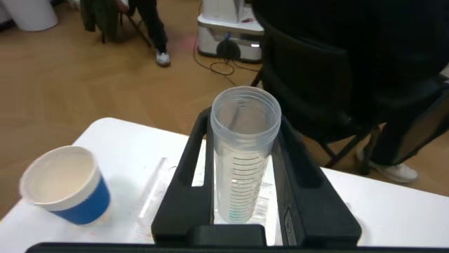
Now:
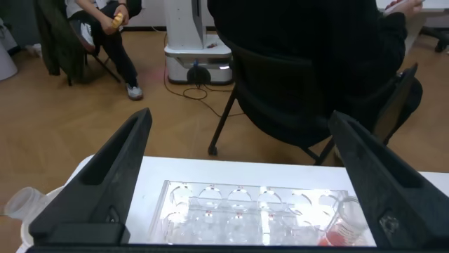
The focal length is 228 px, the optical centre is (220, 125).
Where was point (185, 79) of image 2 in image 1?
[214, 52]
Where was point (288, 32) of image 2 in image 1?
[326, 17]
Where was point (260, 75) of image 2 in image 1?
[289, 60]
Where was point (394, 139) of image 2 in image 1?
[426, 149]
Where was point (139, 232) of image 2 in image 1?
[134, 200]
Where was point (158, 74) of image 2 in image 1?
[188, 44]
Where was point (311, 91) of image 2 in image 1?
[340, 86]
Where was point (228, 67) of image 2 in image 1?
[259, 45]
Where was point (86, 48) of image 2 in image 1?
[120, 7]
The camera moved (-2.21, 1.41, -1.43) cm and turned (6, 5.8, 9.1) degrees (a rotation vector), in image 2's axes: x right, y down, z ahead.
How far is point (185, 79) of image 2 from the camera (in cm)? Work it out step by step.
In image 1: (214, 52)
Lens distortion: small
With the camera's turn undone = (214, 52) rotated by (-6, -5.8, -9.1) degrees = (182, 81)
Disparity in x = 182 - 185 = -3 px, too small to triangulate
Depth by eye ≈ 194.0 cm
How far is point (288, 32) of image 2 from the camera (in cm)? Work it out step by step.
In image 1: (326, 17)
Lens distortion: small
With the camera's turn undone = (326, 17) rotated by (-6, -5.8, -9.1) degrees = (280, 36)
Disparity in x = 280 - 288 = -8 px, too small to triangulate
Depth by eye ≈ 55.5 cm
